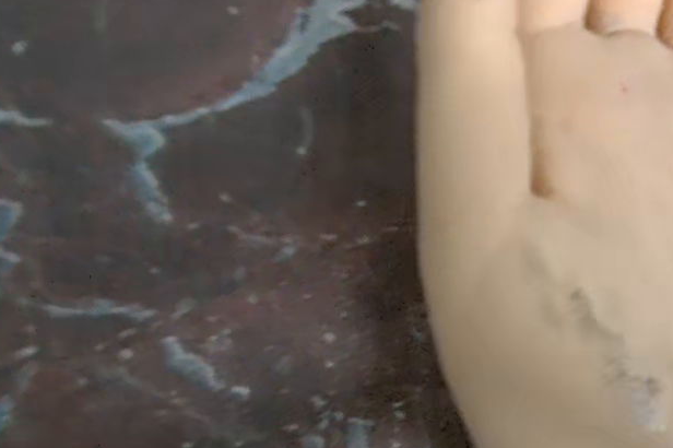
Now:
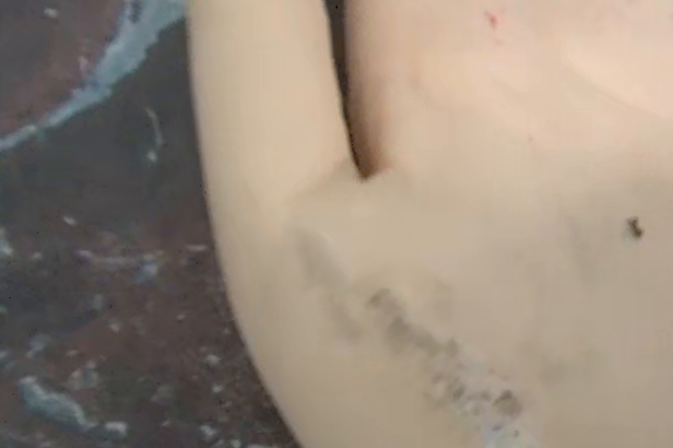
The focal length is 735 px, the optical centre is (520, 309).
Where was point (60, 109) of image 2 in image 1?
[230, 97]
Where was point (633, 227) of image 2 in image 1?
out of view
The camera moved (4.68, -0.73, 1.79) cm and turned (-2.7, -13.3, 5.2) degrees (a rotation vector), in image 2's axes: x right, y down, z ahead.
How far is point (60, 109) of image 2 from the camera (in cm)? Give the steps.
Match in image 1: (230, 97)
Lens distortion: small, but non-square pixels can throw off triangulation
Estimated depth ≈ 11.0 cm
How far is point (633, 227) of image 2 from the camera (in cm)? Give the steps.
Match in image 1: out of view, so can't triangulate
Estimated depth ≈ 10.0 cm
